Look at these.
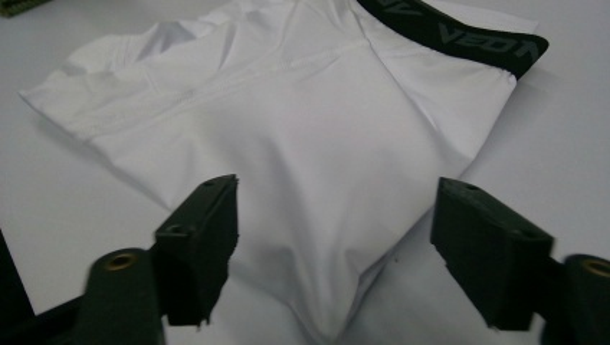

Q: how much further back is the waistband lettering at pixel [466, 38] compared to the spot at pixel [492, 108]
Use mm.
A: Looks like 32 mm.
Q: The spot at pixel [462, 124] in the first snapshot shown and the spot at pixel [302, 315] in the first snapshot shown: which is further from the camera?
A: The spot at pixel [462, 124] in the first snapshot shown, by depth.
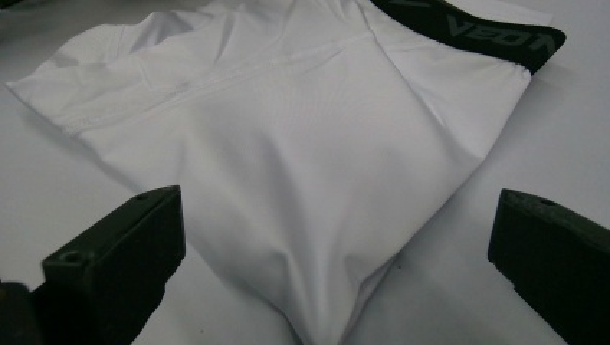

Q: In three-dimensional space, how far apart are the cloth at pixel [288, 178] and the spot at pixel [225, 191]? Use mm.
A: roughly 29 mm
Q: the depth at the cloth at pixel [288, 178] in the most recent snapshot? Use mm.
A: Looks like 144 mm.
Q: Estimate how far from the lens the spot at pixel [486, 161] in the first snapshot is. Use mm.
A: About 151 mm.
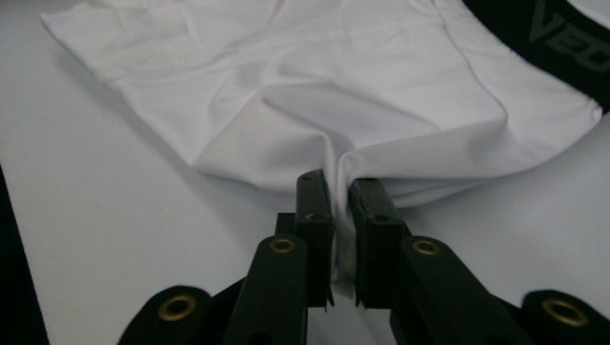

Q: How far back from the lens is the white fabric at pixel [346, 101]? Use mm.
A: The white fabric at pixel [346, 101] sits about 133 mm away.
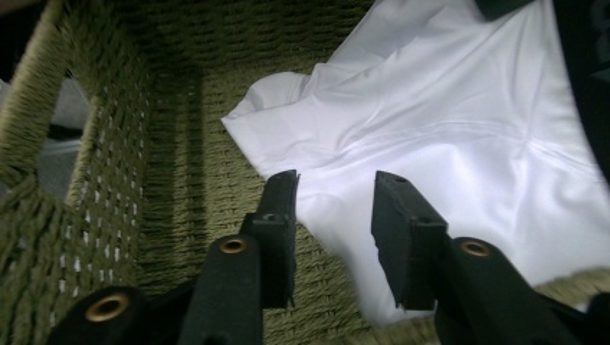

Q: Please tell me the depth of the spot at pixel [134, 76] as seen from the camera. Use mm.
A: Roughly 243 mm.
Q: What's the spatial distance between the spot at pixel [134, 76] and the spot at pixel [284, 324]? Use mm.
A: Just about 213 mm.
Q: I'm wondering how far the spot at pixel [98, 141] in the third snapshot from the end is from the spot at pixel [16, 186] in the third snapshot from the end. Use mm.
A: Estimated: 48 mm.
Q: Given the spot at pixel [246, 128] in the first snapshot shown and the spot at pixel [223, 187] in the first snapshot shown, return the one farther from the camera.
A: the spot at pixel [246, 128] in the first snapshot shown
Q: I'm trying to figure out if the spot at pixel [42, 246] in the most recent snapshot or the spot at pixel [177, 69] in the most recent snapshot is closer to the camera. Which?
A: Going with the spot at pixel [42, 246] in the most recent snapshot.
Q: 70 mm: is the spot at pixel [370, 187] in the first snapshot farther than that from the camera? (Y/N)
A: Y
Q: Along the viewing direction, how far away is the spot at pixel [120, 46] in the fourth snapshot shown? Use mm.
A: The camera is 229 mm from the spot at pixel [120, 46] in the fourth snapshot shown.
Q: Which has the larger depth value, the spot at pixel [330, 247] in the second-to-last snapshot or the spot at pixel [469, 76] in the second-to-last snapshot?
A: That's the spot at pixel [469, 76] in the second-to-last snapshot.
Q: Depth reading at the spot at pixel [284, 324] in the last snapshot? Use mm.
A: It's about 193 mm away.
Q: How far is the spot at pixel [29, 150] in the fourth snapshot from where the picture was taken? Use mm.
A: Approximately 131 mm.
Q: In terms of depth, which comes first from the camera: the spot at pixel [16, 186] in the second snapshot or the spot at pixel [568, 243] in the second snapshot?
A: That would be the spot at pixel [568, 243] in the second snapshot.
